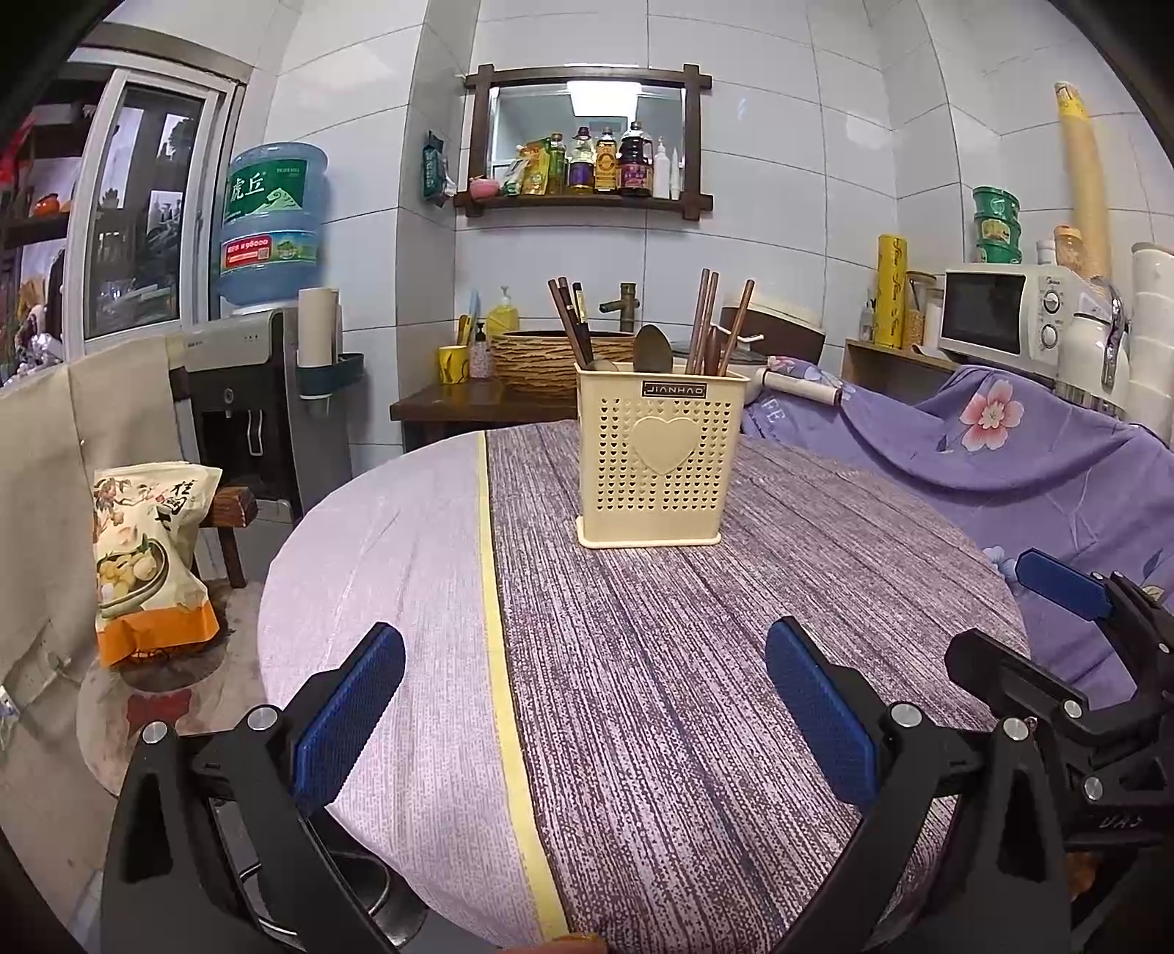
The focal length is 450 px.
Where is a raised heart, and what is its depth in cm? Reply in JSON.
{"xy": [661, 459], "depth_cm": 36.7}
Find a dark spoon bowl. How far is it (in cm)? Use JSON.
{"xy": [651, 348], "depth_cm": 38.7}
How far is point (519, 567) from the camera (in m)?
0.362
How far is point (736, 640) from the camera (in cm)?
28.2
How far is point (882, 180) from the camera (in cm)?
101.1
